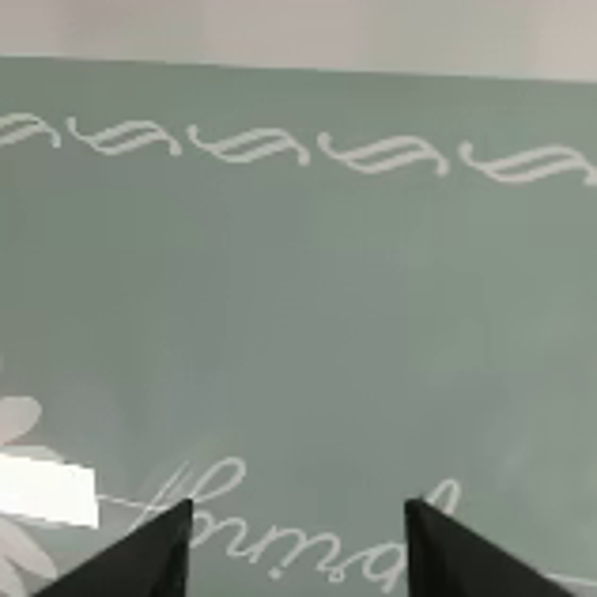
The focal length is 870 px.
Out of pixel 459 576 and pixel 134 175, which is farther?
pixel 134 175

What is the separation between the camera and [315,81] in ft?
0.755

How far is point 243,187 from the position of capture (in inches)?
9.67

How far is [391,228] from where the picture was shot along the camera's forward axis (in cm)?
23.8

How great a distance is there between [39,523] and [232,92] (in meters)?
0.168

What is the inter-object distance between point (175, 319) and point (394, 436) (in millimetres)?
76

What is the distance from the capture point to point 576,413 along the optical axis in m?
0.242

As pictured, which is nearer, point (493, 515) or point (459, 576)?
point (459, 576)

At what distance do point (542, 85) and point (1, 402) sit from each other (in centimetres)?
19.8

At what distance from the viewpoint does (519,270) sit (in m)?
0.233

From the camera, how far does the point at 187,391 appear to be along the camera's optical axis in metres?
0.273

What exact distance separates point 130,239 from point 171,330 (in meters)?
0.030

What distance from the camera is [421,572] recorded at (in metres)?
0.177

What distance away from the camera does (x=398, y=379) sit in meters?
0.253

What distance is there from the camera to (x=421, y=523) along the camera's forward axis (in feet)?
0.585

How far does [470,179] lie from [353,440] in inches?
3.42

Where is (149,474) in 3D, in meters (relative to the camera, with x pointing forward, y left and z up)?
(0.287, 0.050, -0.059)

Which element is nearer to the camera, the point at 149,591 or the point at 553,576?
the point at 149,591

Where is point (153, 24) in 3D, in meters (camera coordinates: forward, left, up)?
(0.235, 0.039, 0.073)

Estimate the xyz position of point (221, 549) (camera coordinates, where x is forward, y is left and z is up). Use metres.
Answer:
(0.289, 0.026, -0.085)
